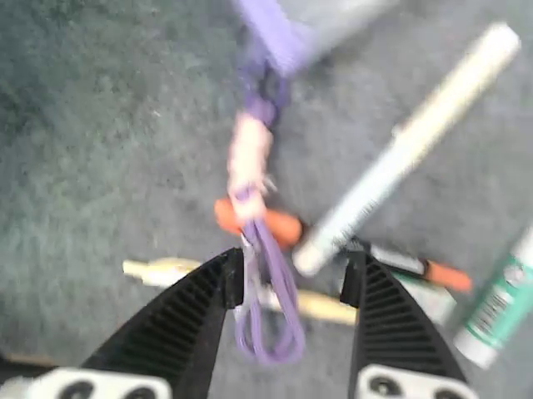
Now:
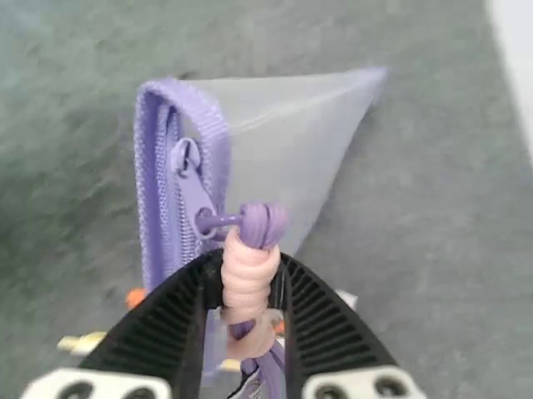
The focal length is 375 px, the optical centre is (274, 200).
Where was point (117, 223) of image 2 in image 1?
[193, 98]
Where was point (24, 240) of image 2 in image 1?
[61, 120]
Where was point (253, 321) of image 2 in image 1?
moved
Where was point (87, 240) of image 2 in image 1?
[152, 124]
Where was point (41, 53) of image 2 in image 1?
out of view
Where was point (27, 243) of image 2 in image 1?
[65, 124]
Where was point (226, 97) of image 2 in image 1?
out of view
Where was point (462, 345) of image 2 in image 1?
out of view
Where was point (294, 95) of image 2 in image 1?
out of view
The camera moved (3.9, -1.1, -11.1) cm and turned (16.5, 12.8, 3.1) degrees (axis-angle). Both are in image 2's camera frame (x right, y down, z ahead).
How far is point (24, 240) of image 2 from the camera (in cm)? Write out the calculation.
Match in image 1: (61, 120)
Lens distortion: small
Without the rotation = (61, 120) rotated by (-16.5, -12.8, -3.1) degrees = (-65, 241)
Disparity in x = -65 − 24 = -89 px
Pixels from centre = -65 − 274 = -339 px
Depth = (focal length × move right − pixels from centre × move ahead) / disparity = (375 × 3.9 − (-339) × (-11.1)) / (-89) = (1462.5 − 3762.9) / (-89) = -2300.4 / (-89) = 25.8 cm
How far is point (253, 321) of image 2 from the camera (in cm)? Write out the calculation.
Match in image 1: it moved, so can't triangulate
Estimated depth ≈ 11.7 cm
